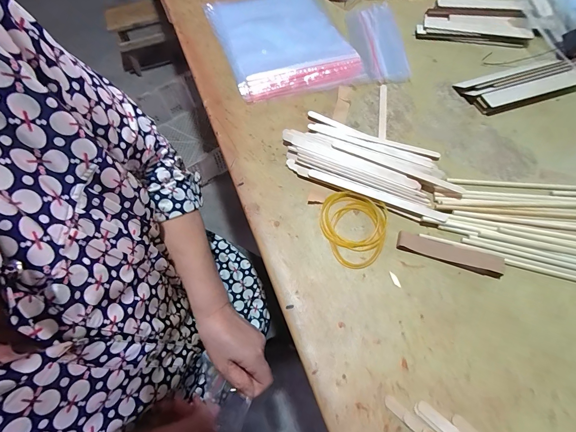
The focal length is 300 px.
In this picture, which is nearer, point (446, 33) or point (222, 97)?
point (222, 97)

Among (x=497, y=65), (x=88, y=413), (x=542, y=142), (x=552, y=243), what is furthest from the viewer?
(x=497, y=65)

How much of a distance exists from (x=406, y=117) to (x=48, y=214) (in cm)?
40.5

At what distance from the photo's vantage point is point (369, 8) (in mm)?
507

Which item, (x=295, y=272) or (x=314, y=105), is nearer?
(x=295, y=272)

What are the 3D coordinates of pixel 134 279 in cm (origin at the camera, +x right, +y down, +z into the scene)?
(-15.0, 6.1, 28.8)

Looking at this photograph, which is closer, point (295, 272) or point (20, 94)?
point (20, 94)

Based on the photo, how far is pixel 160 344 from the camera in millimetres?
317

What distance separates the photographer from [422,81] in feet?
1.43

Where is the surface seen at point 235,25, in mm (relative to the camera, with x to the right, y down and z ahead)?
(-89, -324, 504)

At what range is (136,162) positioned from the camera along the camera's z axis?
0.34 metres

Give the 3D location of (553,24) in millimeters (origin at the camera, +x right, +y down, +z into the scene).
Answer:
(423, -304, 471)

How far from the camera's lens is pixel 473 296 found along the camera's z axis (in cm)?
28.7

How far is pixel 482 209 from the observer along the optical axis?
12.91 inches

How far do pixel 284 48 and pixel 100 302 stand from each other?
42.8 cm

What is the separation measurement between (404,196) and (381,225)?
0.04 meters

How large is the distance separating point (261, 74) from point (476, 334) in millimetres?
408

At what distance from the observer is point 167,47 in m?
1.53

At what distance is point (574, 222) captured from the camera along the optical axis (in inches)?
12.58

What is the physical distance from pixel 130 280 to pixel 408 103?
40.8 cm

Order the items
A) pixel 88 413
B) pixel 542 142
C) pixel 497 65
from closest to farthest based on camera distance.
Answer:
pixel 88 413
pixel 542 142
pixel 497 65

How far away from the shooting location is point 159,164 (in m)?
0.37

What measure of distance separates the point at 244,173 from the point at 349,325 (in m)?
0.20
